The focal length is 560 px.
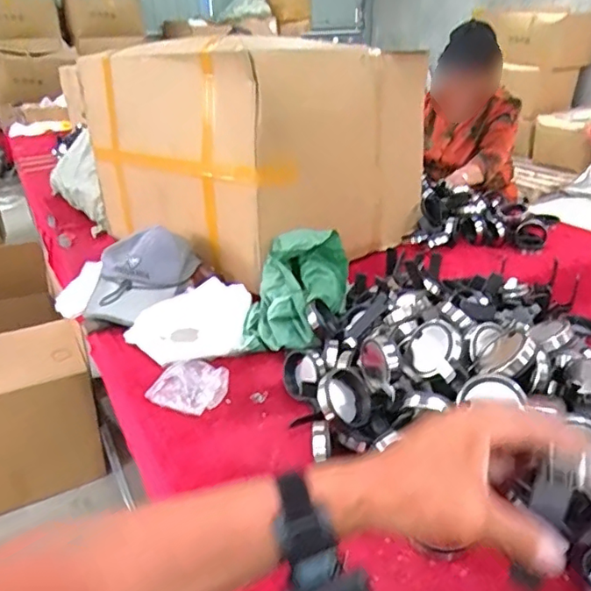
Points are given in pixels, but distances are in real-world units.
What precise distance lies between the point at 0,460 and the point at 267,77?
43.27 inches

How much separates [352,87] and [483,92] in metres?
1.017

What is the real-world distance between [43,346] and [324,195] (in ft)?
2.687

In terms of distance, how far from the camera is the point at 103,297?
973mm

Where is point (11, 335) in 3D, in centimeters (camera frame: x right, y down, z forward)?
(-70.2, 9.9, 139.0)

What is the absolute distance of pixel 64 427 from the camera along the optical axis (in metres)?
1.410

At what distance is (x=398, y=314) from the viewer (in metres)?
0.745

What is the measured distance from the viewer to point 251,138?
3.252ft

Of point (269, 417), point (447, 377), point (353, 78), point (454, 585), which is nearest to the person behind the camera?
point (454, 585)

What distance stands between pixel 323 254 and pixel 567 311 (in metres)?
0.425

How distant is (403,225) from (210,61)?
588 millimetres

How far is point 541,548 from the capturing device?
13.34 inches

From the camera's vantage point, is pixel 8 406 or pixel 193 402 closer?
pixel 193 402

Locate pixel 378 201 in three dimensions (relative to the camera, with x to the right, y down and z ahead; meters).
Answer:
(0.178, -0.202, 1.205)

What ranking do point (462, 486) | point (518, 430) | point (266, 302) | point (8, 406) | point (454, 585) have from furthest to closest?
point (8, 406) → point (266, 302) → point (454, 585) → point (518, 430) → point (462, 486)

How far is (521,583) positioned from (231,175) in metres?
0.778

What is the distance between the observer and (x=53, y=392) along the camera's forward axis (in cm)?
136.8

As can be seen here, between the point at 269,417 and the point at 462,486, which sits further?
the point at 269,417

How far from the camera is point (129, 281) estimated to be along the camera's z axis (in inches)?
39.03

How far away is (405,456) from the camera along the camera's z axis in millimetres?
354

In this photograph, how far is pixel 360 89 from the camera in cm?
109.6

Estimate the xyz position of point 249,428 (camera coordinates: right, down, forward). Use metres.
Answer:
(-0.060, 0.172, 0.728)
